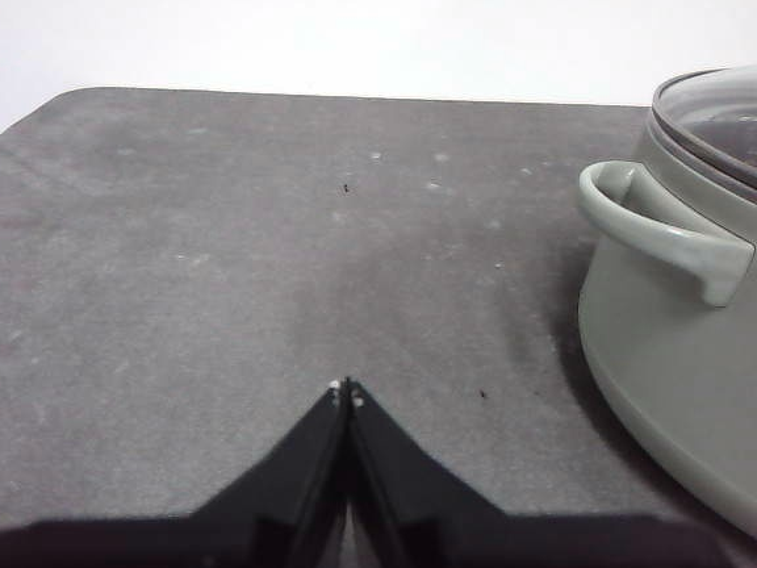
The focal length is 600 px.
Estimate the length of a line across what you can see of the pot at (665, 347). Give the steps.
True size ≈ 18.0 cm
Opposite edges: (667, 80), (667, 472)
Apparent size = 472 - 80 = 392 px
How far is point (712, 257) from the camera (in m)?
0.20
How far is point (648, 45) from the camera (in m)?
0.70
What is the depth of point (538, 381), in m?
0.31
